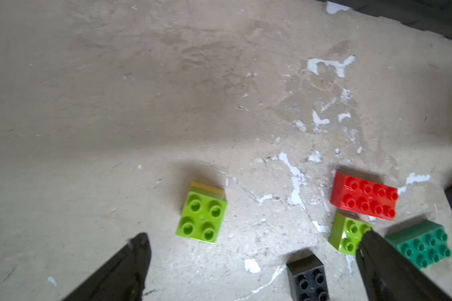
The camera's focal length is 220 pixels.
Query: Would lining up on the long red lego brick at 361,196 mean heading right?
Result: Yep
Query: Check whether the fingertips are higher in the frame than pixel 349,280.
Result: Yep
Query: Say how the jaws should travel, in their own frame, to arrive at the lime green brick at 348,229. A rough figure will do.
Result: Right 9 centimetres, down 10 centimetres, forward 9 centimetres
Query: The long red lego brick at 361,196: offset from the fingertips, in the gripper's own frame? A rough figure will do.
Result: Right 10 centimetres, down 8 centimetres, forward 11 centimetres
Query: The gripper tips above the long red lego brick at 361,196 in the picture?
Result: Nope
